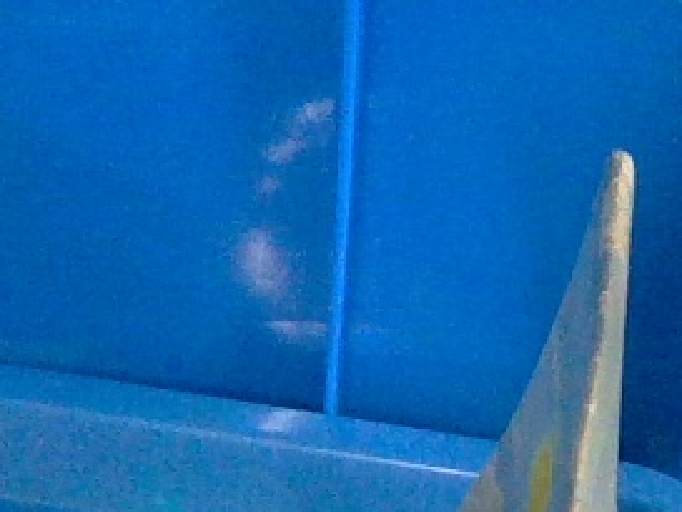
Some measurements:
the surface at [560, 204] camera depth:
21.9 cm.
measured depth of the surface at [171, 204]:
24.1 cm.
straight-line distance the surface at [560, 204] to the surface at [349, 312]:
5.9 cm.
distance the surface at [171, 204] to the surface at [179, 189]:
0.5 cm.
